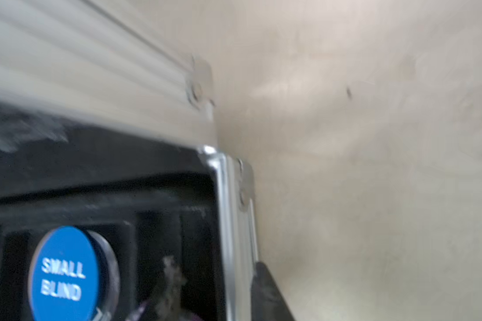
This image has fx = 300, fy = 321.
Current distance from fingertips to the blue button, in m?
=> Around 0.097 m, I'd say.
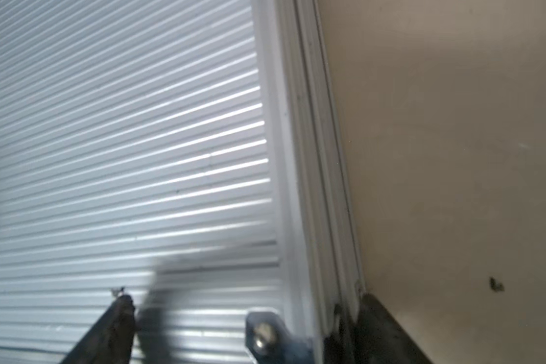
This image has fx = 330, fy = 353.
Current distance from fingertips to the ribbed silver case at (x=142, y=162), in m?
=> Around 0.058 m, I'd say.
